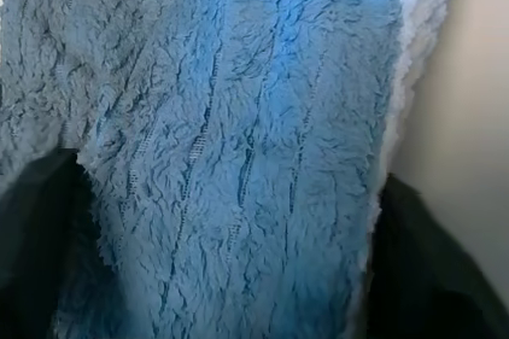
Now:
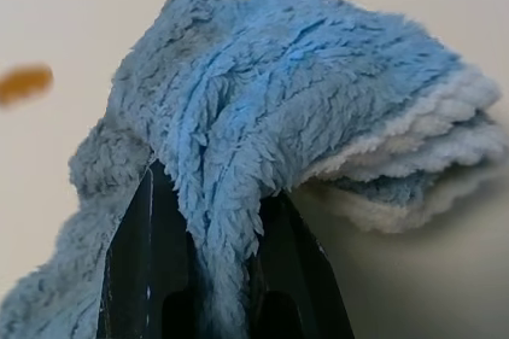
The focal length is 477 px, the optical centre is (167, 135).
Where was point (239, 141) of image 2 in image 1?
moved
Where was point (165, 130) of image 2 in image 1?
moved
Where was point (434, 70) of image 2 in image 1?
moved
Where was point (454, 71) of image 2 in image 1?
moved
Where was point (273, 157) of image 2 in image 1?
moved
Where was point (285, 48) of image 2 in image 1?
moved
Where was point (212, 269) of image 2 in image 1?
moved
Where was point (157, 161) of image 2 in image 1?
moved
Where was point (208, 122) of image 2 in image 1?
moved
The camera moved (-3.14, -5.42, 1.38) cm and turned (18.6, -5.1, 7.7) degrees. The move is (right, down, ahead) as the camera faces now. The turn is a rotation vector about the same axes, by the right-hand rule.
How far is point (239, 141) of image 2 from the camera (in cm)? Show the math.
Same point in image 1: it moved, so can't triangulate
Depth by eye ≈ 9.4 cm
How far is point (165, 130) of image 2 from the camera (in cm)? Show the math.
Same point in image 1: it moved, so can't triangulate
Depth by eye ≈ 10.4 cm
